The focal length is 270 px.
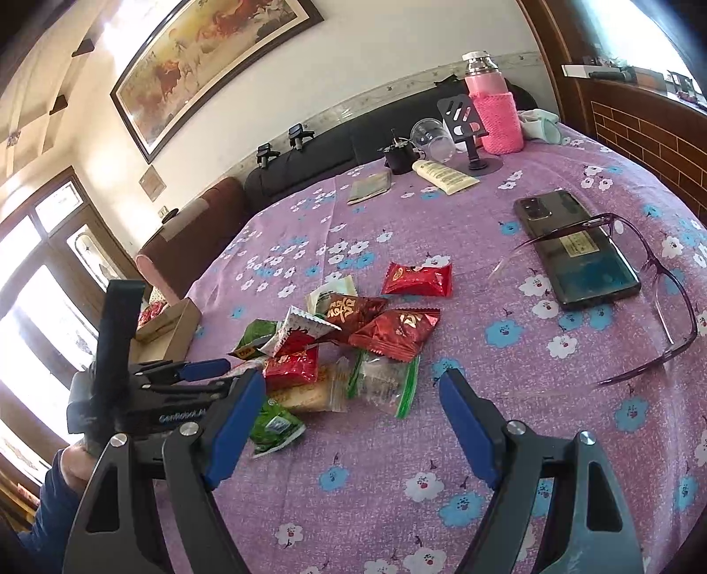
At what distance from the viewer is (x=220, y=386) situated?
189 mm

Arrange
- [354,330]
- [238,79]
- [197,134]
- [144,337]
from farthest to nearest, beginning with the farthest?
[197,134], [238,79], [144,337], [354,330]

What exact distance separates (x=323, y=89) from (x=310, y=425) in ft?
5.88

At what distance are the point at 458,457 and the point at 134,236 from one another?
3.54m

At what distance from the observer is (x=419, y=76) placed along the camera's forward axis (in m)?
1.16

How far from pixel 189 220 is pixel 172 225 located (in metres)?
0.13

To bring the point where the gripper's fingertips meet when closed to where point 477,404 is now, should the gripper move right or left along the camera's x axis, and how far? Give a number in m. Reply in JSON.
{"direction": "right", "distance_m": 0.042}

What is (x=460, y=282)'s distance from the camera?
0.709 feet

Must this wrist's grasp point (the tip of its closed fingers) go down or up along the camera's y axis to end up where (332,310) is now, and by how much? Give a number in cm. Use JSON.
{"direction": "up", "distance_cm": 2.7}

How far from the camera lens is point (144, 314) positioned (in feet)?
7.00

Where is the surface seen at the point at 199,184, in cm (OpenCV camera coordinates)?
(-129.4, -95.9, 187.7)

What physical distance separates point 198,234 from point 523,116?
1.65 m

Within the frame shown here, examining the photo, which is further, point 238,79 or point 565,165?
point 238,79

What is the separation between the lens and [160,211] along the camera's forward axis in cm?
210.8

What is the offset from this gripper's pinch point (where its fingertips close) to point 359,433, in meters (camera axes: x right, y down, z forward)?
(0.004, 0.051, 0.031)

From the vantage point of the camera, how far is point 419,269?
0.22 meters

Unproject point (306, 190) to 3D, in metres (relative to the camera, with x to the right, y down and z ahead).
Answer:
(-0.125, -0.296, 0.695)

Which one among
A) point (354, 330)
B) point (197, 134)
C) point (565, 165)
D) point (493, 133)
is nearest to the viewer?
point (354, 330)

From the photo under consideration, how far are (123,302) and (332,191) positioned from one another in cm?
53.2

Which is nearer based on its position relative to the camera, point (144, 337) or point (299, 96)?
point (144, 337)

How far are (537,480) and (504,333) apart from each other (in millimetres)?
131

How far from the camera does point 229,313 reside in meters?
0.37

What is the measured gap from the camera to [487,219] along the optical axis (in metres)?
0.26

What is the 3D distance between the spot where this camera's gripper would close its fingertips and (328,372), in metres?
0.07

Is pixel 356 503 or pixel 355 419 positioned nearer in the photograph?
pixel 356 503

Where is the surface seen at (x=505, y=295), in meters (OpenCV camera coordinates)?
(0.116, -0.003, 0.184)

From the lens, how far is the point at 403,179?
453mm
